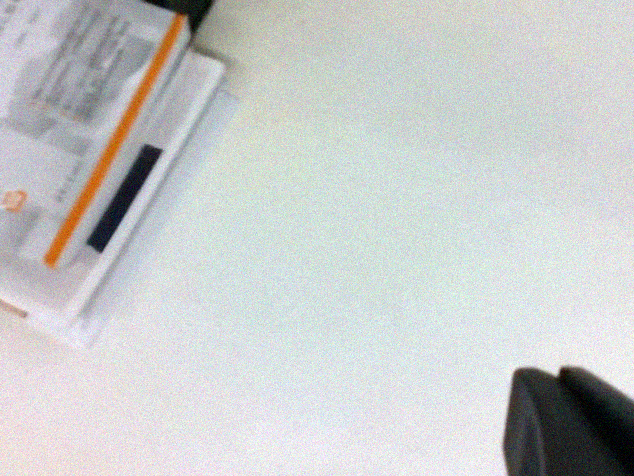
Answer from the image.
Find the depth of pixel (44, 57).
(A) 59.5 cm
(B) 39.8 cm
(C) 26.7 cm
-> B
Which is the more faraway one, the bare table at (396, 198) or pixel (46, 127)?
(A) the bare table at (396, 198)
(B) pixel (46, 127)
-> A
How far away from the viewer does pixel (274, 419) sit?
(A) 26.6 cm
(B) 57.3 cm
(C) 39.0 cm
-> C
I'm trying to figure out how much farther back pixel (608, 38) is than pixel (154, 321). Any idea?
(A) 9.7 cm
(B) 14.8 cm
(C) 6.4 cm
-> A
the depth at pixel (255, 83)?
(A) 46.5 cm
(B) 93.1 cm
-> A
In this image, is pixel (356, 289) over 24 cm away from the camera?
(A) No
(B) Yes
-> B
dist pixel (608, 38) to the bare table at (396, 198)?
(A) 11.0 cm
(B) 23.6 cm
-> B
